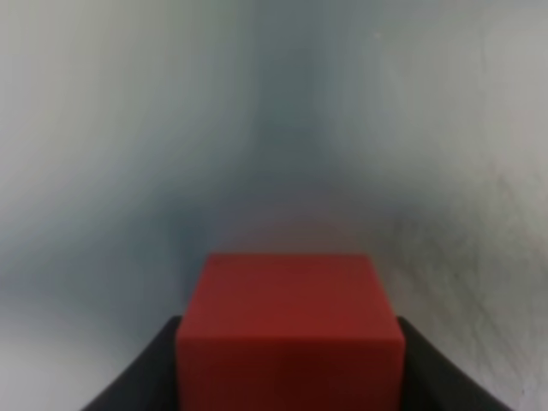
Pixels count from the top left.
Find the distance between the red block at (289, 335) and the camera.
9.6 cm
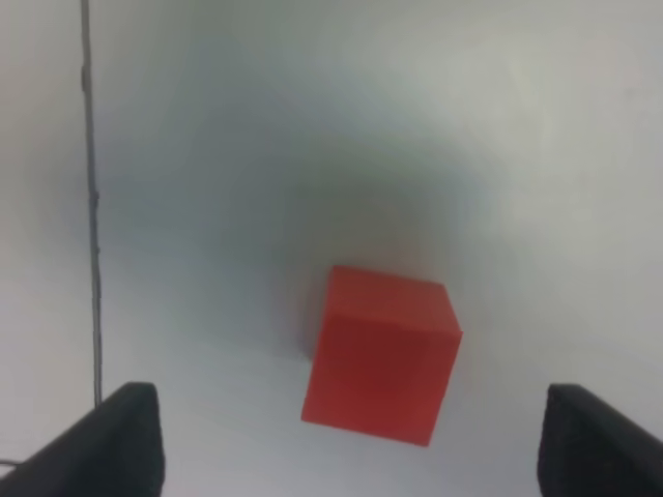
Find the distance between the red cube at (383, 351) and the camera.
18.4 cm
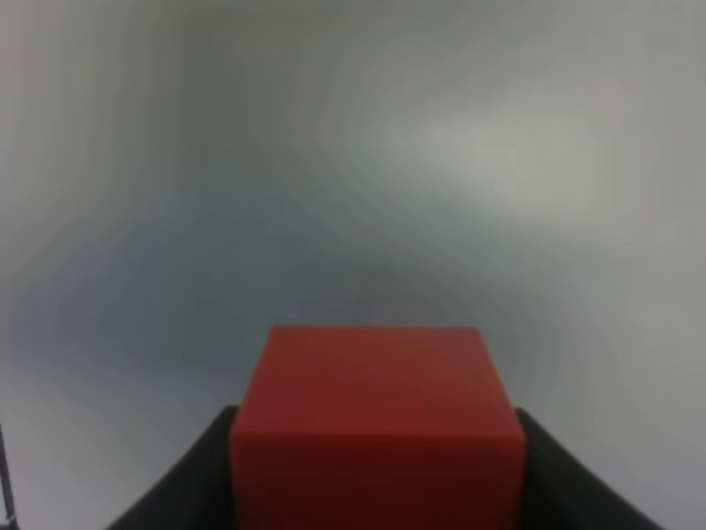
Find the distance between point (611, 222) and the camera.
17.7 cm
